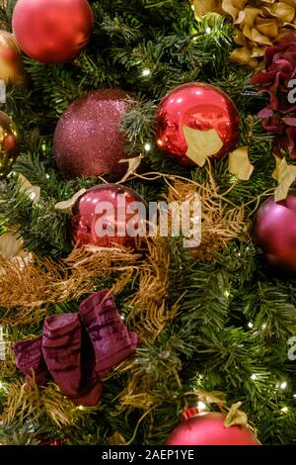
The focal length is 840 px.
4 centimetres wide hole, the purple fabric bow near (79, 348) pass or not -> no
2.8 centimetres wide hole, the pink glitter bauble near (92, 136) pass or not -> no
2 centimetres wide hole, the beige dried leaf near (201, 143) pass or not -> no
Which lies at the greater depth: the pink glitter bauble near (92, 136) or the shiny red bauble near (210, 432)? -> the pink glitter bauble
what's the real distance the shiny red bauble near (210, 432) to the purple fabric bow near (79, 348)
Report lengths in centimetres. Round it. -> 12 centimetres
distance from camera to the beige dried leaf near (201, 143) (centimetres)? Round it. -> 76 centimetres
